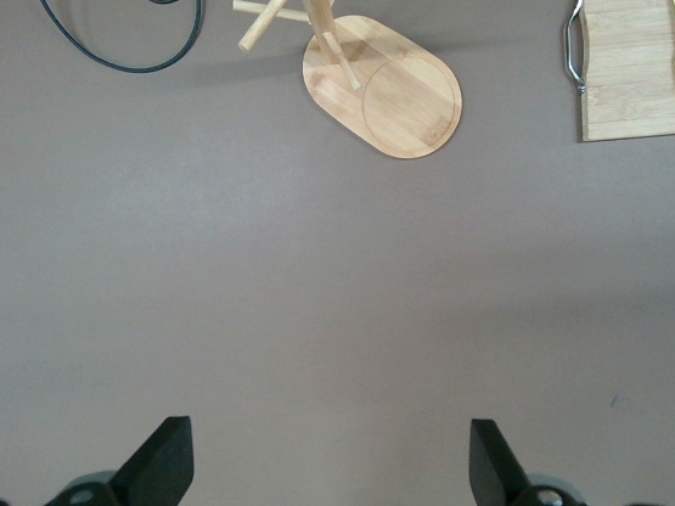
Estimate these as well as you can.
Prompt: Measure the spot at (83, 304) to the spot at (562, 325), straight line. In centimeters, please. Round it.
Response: 67 cm

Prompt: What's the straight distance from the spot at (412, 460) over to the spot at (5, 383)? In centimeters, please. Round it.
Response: 61 cm

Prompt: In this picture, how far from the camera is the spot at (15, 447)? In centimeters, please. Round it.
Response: 71 cm

